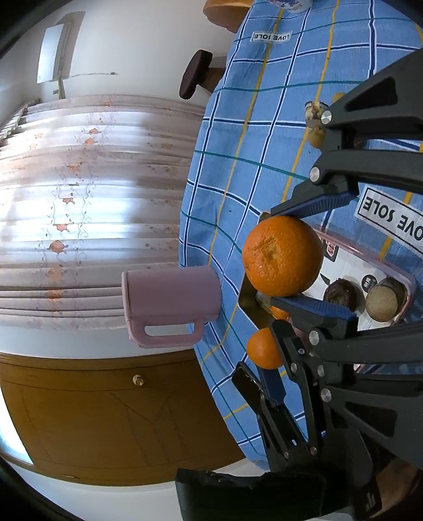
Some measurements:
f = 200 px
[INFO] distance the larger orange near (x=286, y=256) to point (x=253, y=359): 11 cm
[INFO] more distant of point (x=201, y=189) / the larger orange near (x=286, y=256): point (x=201, y=189)
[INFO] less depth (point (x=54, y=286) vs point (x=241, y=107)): point (x=241, y=107)
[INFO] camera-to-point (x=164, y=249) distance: 110 cm
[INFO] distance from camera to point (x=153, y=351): 95 cm
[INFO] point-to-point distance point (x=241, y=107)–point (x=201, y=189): 20 cm
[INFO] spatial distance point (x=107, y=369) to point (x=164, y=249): 75 cm
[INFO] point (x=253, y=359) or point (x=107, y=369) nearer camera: point (x=253, y=359)
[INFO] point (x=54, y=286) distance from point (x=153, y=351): 64 cm
